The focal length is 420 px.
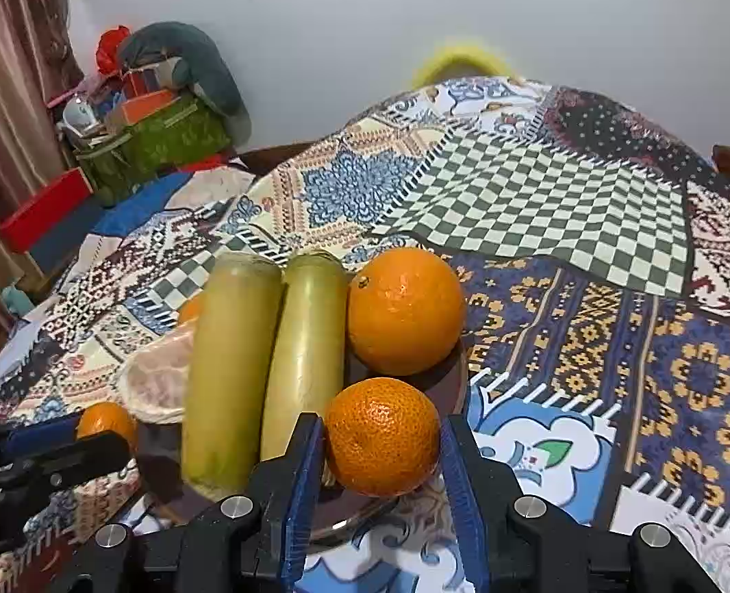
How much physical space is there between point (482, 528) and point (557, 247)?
10.14 inches

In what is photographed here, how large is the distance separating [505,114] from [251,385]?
1.441 ft

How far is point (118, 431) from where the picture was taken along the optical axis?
160 mm

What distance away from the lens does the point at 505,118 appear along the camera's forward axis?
17.87 inches

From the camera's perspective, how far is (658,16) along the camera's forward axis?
2.643 feet

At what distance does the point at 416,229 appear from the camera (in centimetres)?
34.6

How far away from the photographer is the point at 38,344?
1.199ft

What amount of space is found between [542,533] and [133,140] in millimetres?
1632

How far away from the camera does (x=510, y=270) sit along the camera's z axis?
28.1cm

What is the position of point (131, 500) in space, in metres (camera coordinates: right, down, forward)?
(-0.137, 0.115, 0.198)

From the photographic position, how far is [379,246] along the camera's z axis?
343 mm

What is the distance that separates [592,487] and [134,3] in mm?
2129

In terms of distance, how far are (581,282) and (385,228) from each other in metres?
0.177

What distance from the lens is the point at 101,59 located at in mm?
1492

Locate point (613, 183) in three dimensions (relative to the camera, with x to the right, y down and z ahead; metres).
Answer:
(0.230, -0.109, 0.338)

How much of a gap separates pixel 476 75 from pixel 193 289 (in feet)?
3.992

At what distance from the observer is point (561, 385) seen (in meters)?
0.194

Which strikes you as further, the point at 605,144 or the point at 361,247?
the point at 605,144

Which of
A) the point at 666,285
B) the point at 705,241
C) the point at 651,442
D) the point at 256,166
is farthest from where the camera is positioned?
the point at 256,166

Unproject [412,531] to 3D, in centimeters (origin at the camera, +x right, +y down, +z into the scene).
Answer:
(1.9, 9.6, 15.5)

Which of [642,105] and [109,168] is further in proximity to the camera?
[109,168]

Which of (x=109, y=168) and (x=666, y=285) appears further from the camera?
(x=109, y=168)

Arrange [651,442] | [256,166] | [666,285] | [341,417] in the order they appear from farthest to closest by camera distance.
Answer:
1. [256,166]
2. [666,285]
3. [651,442]
4. [341,417]
